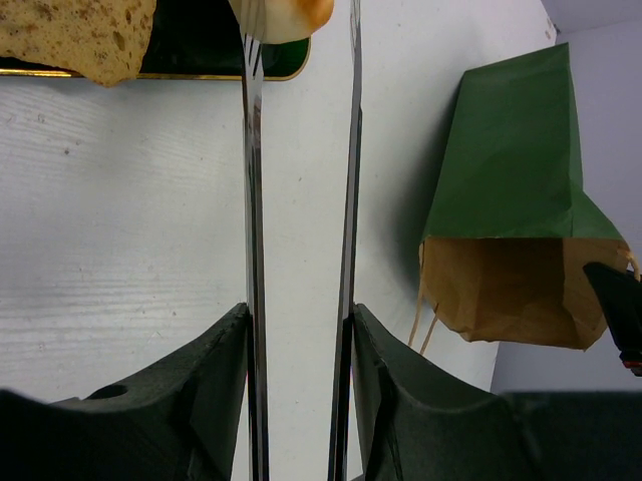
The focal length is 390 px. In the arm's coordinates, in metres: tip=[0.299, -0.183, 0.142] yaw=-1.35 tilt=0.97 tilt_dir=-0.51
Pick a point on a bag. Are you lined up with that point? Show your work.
Bag: at (514, 230)
Spot straight below the gripper: (159, 253)
Gap right in the picture ≈ 0.229 m
Gap up in the picture ≈ 0.006 m
Picture right, in the arm's axes = (cos(yaw), sin(yaw)) = (cos(-1.35), sin(-1.35)) = (0.219, -0.976)
Picture up, in the arm's axes = (-sin(yaw), cos(yaw)) = (0.976, 0.219)
Move = gap right × picture right + gap up × picture up = 0.229 × (0.219, -0.976) + 0.006 × (0.976, 0.219) = (0.056, -0.222) m
Goal = tip + move = (0.299, -0.183) + (0.056, -0.222) = (0.355, -0.405) m
Length of the move = √(0.056² + (-0.222)²) = 0.229 m
Lined up (within 0.02 m)? 0.229 ≥ 0.02, so no
